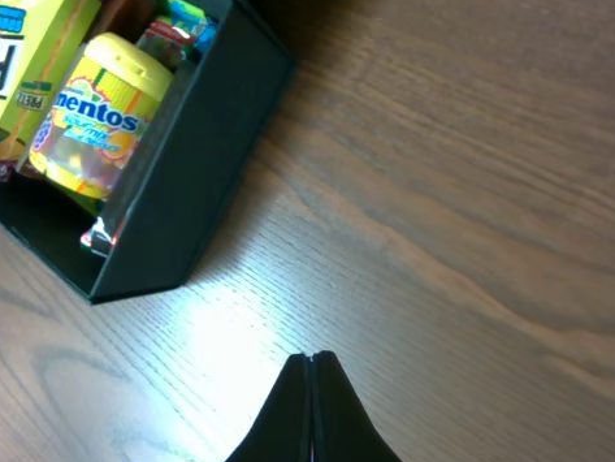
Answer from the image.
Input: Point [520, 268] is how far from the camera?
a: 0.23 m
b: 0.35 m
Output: a
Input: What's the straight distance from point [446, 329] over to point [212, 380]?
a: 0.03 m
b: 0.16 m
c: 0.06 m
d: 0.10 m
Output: b
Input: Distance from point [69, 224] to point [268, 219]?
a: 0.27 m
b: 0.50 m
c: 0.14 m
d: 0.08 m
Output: c
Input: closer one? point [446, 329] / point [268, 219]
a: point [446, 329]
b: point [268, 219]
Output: a
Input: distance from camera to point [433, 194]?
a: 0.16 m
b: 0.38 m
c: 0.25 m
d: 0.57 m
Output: c
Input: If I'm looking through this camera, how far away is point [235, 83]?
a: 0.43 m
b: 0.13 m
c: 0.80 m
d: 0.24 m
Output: d
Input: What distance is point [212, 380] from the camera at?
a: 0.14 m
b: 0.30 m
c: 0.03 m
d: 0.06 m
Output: b
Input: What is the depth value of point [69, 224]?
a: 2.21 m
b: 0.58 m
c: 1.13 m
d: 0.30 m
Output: d
